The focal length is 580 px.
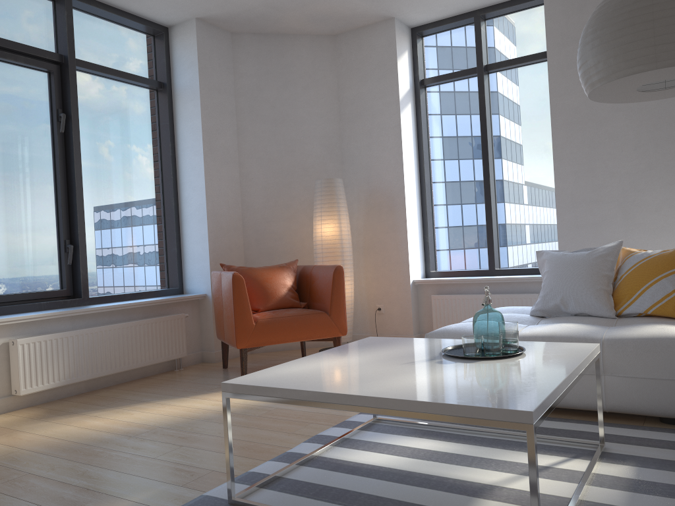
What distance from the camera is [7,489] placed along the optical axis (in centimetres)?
238

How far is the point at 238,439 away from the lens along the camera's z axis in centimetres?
287

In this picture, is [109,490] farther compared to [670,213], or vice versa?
[670,213]

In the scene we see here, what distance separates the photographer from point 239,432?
298cm

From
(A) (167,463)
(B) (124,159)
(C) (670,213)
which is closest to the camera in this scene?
(A) (167,463)

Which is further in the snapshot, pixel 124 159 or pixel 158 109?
pixel 158 109

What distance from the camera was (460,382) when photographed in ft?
6.14

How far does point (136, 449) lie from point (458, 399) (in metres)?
1.81

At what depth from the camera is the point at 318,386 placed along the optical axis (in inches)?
76.1

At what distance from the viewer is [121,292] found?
4842 mm

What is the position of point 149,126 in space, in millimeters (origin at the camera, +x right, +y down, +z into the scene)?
(-1661, -1118, 5177)

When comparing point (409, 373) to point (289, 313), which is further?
point (289, 313)

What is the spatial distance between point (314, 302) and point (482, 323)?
2.35 metres

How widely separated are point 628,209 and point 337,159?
260 cm

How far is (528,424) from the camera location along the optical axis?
59.4 inches

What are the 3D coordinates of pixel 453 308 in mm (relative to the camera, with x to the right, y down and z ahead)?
(1017, 484, 5140)

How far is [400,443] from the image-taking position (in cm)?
263

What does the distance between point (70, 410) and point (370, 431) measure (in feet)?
6.61

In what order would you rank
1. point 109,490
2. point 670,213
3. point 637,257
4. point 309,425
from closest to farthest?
1. point 109,490
2. point 309,425
3. point 637,257
4. point 670,213

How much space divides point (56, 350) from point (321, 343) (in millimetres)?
2415

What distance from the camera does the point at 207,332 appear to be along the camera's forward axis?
5.10 meters

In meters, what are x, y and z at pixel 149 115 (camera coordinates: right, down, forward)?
(-1.67, -1.22, 5.18)

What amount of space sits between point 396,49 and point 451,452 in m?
3.92
